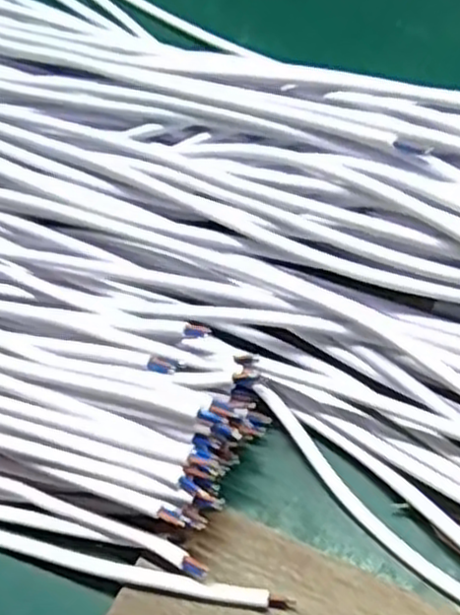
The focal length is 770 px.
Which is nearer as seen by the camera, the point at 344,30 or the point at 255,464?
the point at 255,464

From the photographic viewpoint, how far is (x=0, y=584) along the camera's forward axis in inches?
12.30

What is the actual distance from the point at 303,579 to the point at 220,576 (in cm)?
3.2

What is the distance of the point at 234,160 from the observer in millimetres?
358

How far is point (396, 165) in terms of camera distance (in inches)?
12.22

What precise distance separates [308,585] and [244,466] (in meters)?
0.060

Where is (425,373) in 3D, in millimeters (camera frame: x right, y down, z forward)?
(78, 26, 303)

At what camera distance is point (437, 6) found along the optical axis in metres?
0.463

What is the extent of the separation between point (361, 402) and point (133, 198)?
15.0cm

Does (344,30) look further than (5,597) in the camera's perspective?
Yes

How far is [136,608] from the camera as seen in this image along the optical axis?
0.289 m

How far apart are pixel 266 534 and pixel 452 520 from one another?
7.4cm

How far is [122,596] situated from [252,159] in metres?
0.193

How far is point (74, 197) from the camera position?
389mm

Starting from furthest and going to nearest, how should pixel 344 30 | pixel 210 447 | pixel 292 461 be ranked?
1. pixel 344 30
2. pixel 292 461
3. pixel 210 447

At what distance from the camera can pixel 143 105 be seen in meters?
0.395

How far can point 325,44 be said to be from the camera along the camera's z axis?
1.509ft

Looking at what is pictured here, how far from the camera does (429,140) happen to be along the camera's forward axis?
302 millimetres

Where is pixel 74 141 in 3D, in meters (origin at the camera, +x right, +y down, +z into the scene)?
(-0.076, -0.081, 0.402)

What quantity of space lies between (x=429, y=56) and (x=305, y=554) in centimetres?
29.4

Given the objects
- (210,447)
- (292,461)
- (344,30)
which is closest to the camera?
(210,447)

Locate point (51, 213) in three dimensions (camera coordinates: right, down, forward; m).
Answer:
(-0.084, -0.044, 0.388)

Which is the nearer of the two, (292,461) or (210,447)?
(210,447)
